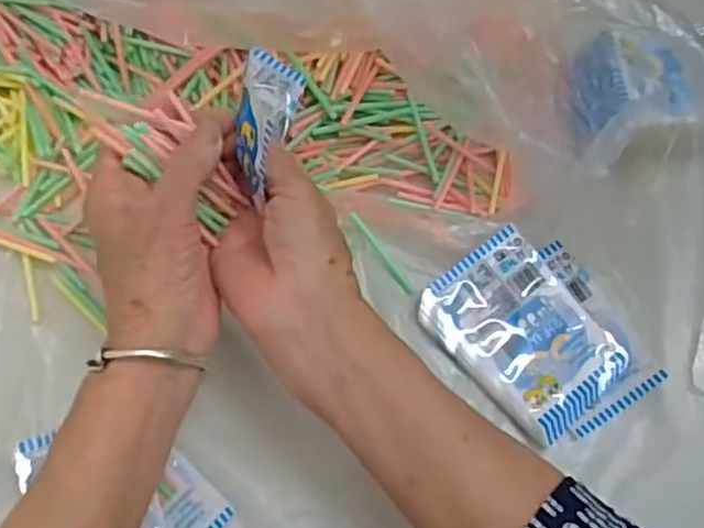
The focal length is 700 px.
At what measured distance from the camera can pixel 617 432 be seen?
38.6 cm

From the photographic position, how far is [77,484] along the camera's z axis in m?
0.31

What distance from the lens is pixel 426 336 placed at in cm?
41.5

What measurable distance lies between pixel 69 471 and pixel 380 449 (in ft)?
0.44

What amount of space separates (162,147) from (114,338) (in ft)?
0.34

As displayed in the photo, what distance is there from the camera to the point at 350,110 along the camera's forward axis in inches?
17.35

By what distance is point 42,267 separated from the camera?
44.6cm

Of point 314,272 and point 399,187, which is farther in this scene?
point 399,187

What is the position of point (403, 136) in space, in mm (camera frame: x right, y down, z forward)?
(34, -83, 456)

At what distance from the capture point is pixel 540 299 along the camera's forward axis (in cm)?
40.9

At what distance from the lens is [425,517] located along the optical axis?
0.31 meters

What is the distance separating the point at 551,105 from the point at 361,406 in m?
0.20

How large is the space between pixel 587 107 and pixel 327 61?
0.542ft

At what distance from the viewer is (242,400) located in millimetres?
406

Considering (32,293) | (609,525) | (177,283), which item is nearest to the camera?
(609,525)

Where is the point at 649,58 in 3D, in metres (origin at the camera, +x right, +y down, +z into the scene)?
(0.186, -0.128, 0.424)

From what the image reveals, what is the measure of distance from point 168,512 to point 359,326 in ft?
0.53

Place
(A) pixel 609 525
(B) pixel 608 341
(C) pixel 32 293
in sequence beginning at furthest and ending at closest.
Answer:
(C) pixel 32 293 → (B) pixel 608 341 → (A) pixel 609 525

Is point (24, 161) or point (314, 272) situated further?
point (24, 161)

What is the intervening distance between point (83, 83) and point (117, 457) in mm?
266

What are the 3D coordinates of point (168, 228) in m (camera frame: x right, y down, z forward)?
(-0.085, -0.017, 0.337)

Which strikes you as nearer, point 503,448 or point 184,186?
point 503,448

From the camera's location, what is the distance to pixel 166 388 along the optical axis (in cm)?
33.7
